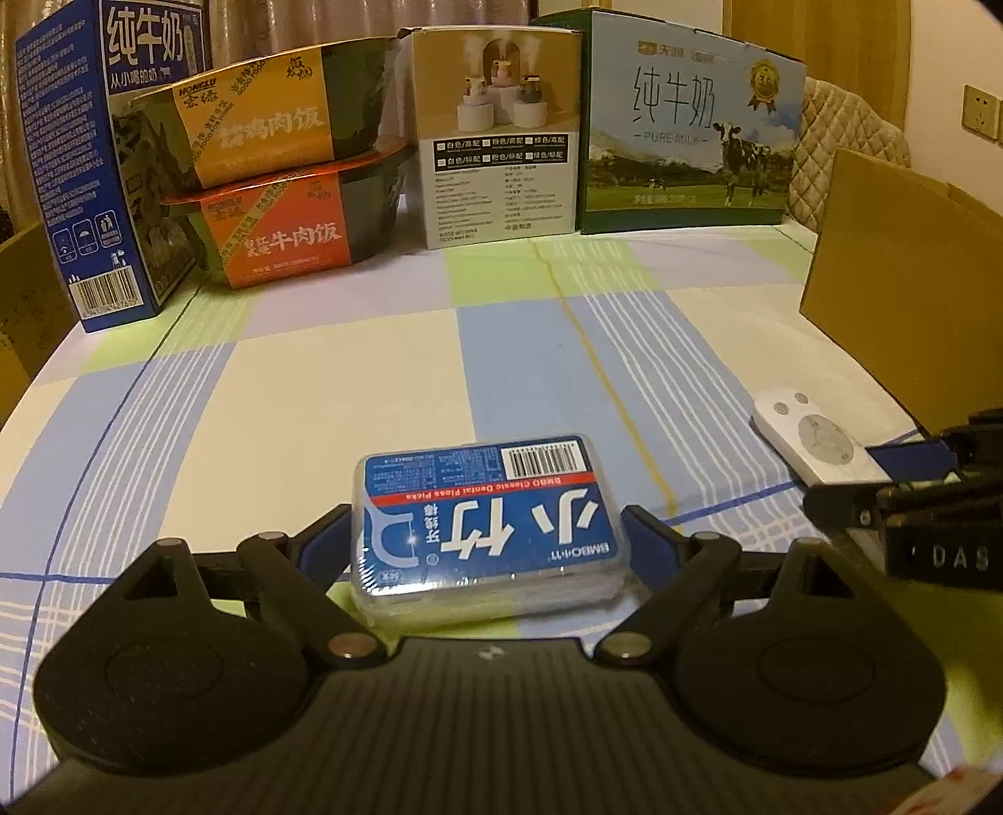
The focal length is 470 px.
Query: Which object is physically narrower, the humidifier box located at (x=489, y=100) or the blue label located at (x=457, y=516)?
Result: blue label
Query: If the blue label were picked up and set down at the tall blue carton located at (x=123, y=252), which way would it have moved across the image: left or right?
Result: left
Query: right or left: where does the tall blue carton located at (x=123, y=252) have to go to get to the humidifier box located at (x=489, y=100)?
Result: right
Query: If the tall blue carton located at (x=123, y=252) is your reference, is the humidifier box located at (x=489, y=100) up or down in this image?
Result: up
Query: To reach where the blue label sits, must the humidifier box located at (x=489, y=100) move closer to the camera or farther from the camera?
Result: closer
Query: If a person carried the blue label to the tall blue carton located at (x=123, y=252), would they be moving it farther from the camera or closer to the camera?
Result: farther
